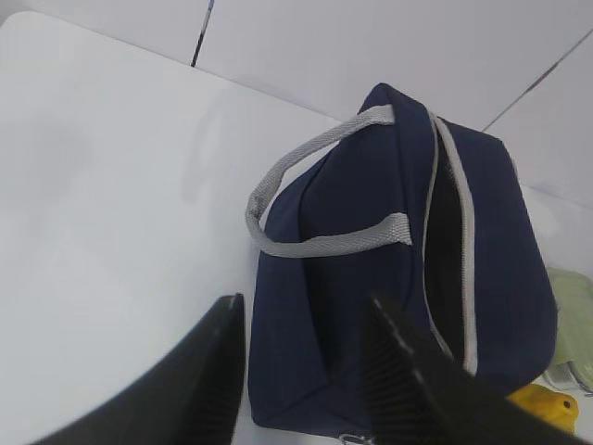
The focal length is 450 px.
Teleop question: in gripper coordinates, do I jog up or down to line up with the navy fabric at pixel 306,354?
Down

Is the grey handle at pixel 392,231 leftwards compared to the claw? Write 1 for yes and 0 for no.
0

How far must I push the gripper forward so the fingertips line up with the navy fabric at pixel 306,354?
Roughly 14.8 centimetres

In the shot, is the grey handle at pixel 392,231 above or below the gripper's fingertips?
Above

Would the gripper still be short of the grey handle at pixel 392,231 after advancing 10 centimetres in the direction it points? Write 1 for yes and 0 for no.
1

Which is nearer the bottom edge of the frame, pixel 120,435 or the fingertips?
Pixel 120,435

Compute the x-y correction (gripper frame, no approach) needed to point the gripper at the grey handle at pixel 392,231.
5.1 centimetres right / 3.1 centimetres down

